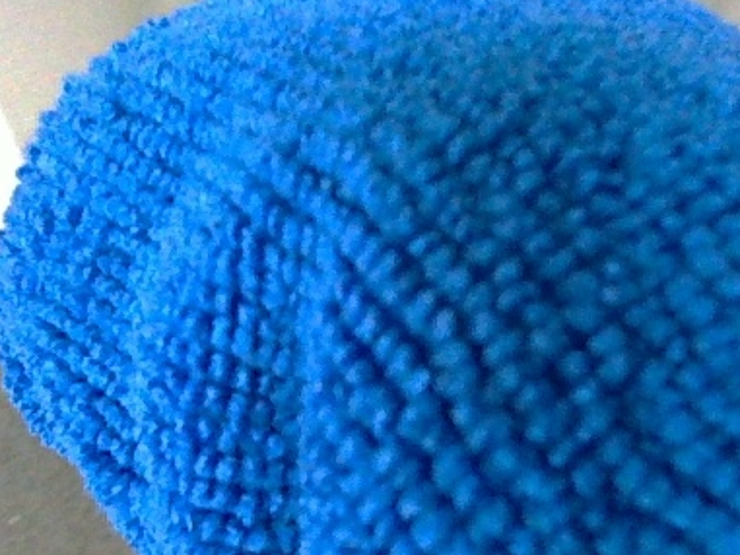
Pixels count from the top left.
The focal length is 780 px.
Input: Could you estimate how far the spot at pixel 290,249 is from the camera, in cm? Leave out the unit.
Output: 7.0
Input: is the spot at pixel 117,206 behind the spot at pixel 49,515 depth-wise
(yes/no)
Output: no
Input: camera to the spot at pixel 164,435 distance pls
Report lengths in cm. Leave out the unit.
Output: 7.7
